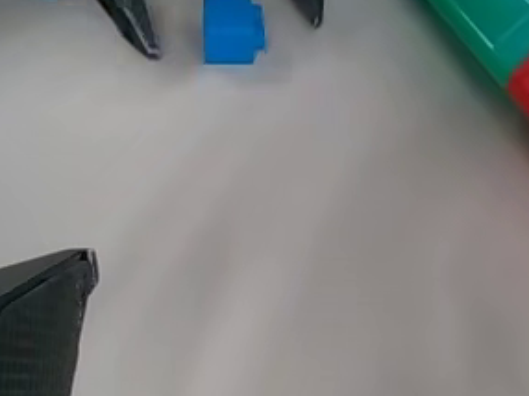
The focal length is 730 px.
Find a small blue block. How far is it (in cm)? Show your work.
Pixel: (235, 28)
Edge pixels: (204, 25), (263, 25)
Size in pixels = 263 - 204 = 59 px
Physical size ≈ 2.2 cm
Depth = focal length · physical size / size in pixels = 730 · 2.2 / 59 = 27.2 cm
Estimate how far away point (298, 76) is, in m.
0.280
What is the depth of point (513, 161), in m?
0.253
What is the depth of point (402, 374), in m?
0.190
